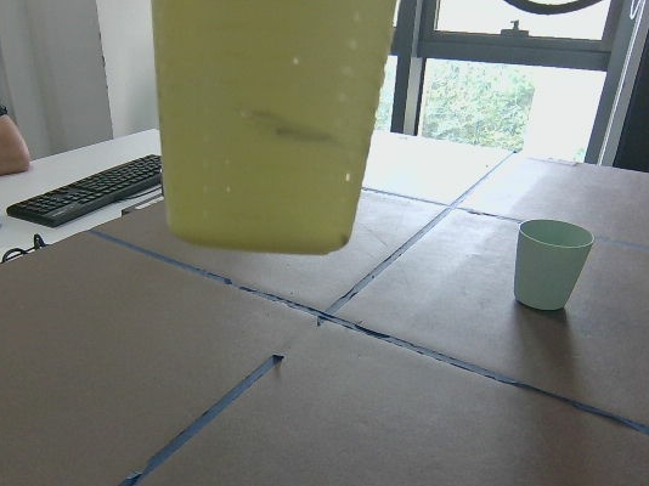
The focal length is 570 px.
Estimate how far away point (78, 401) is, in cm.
49.1
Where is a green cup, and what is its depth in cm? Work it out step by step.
Location: (552, 250)
Edges: (546, 309), (558, 222)
Span in the image = √((558 - 546)² + (309 - 222)²) = 88 px
Actual span ≈ 9.9 cm
Distance = focal length · actual span / span in the image = 570 · 9.9 / 88 = 64.1 cm
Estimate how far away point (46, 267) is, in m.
0.716
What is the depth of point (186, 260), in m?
0.735
